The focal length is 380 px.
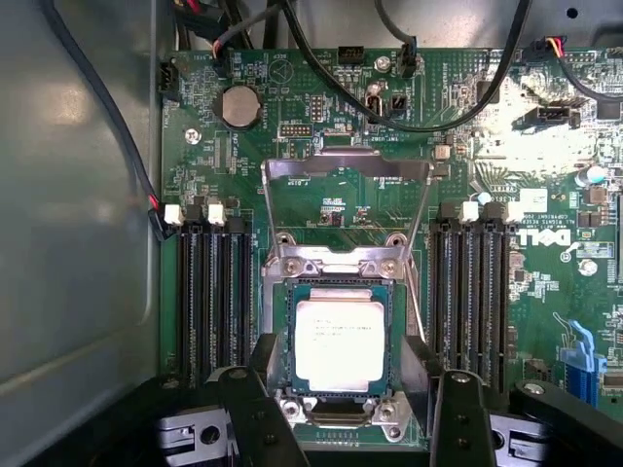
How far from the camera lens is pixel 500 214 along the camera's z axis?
0.17 metres

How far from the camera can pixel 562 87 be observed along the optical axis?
185 millimetres

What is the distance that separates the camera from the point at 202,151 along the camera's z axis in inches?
7.60

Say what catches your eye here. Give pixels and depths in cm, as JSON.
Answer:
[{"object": "small flat square silver-topped cpu", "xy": [339, 343], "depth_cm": 18.3}, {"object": "metal-framed motherboard socket", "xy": [331, 265], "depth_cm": 18.5}]

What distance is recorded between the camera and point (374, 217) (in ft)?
0.62

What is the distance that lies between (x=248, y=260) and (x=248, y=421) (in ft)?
0.37

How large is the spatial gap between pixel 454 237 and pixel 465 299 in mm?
30

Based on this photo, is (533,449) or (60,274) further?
(60,274)

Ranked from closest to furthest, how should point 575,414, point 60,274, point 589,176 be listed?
point 575,414 → point 60,274 → point 589,176

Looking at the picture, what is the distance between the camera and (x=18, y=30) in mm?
106

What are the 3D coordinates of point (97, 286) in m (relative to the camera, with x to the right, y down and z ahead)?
(-0.082, 0.019, 0.147)

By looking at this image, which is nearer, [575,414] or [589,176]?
[575,414]

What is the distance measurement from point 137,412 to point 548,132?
0.21 meters

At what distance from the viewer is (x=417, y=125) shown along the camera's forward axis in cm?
18.8

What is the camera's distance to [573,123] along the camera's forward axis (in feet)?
0.60

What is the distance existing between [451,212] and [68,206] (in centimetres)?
15.0

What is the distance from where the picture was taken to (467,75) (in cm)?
18.7

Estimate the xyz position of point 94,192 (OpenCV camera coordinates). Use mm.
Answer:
(-82, -17, 144)
